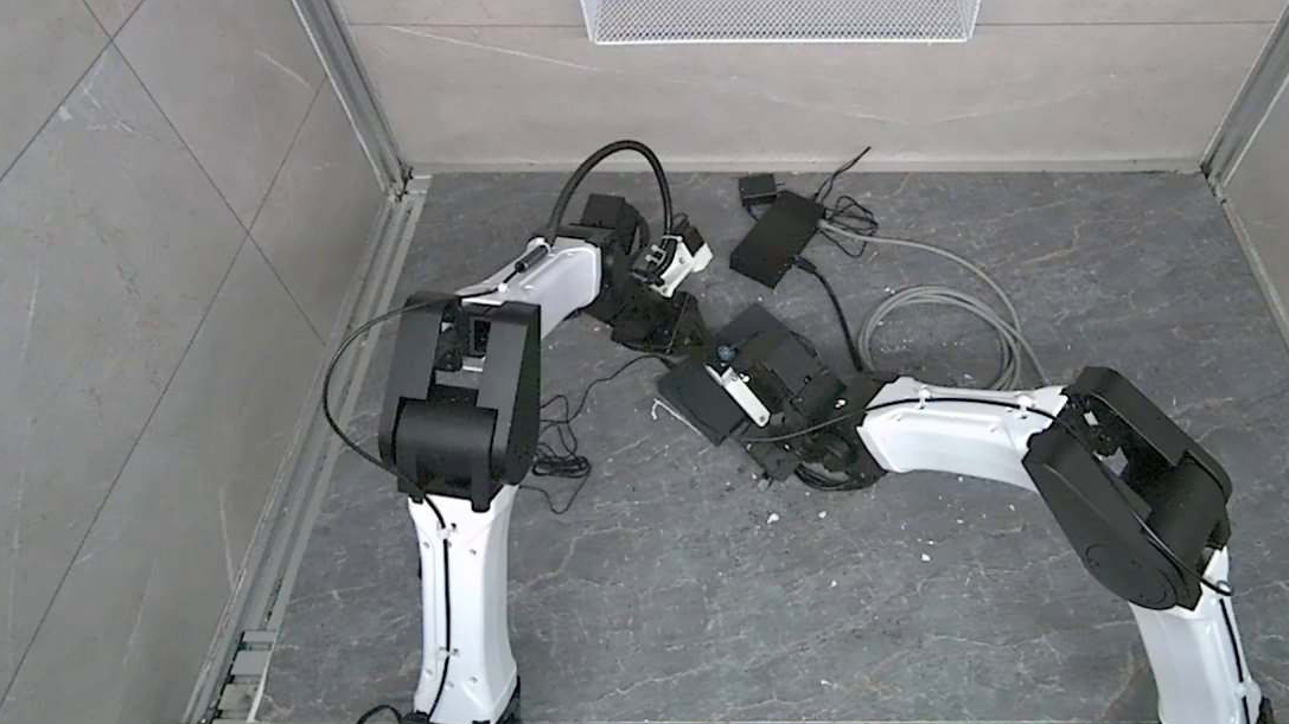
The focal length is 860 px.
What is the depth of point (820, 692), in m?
0.80
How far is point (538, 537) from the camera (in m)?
0.90
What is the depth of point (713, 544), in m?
0.89
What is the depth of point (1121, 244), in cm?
115.9
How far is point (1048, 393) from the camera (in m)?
0.58
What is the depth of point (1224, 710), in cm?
60.8
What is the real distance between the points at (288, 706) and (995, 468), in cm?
68.3
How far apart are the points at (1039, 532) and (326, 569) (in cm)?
73.1
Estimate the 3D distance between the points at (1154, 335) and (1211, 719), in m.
0.53
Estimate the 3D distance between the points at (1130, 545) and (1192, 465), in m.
0.08
